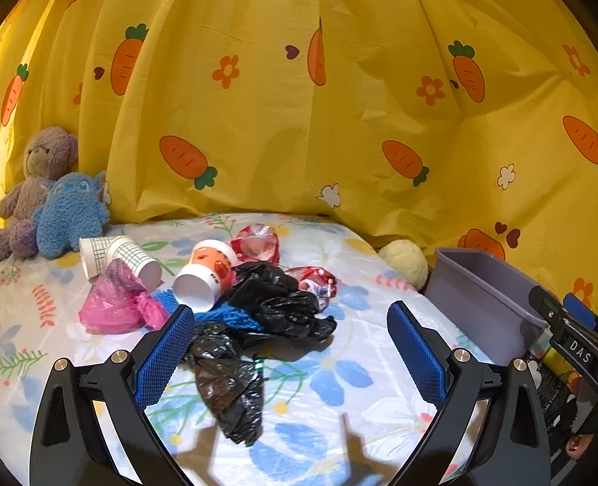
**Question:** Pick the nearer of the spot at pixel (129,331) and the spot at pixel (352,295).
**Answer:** The spot at pixel (129,331).

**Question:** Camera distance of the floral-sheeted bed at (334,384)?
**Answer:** 8.1 inches.

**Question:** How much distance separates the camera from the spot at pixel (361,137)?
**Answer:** 21.7 inches.

